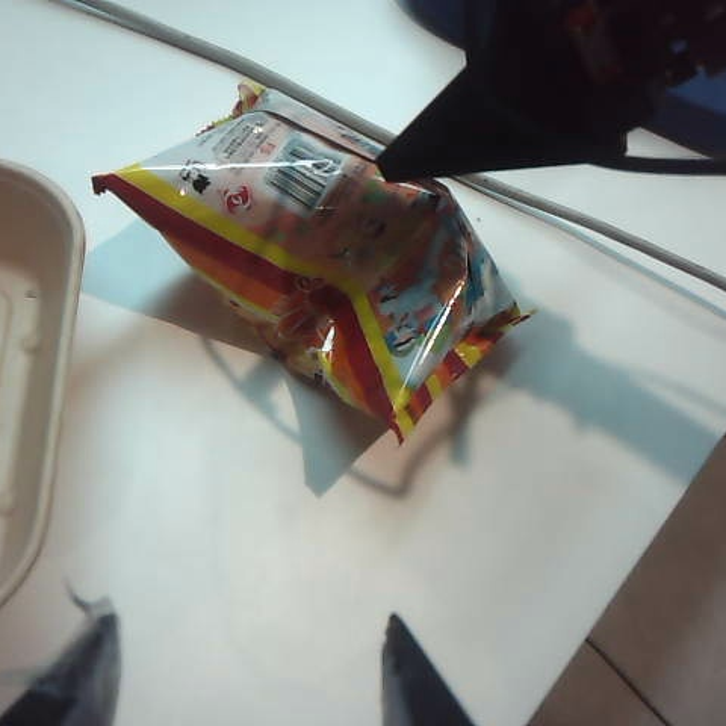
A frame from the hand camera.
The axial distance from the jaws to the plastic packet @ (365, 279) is 201mm.
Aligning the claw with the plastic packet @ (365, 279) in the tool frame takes 28mm to the right and 27mm down.
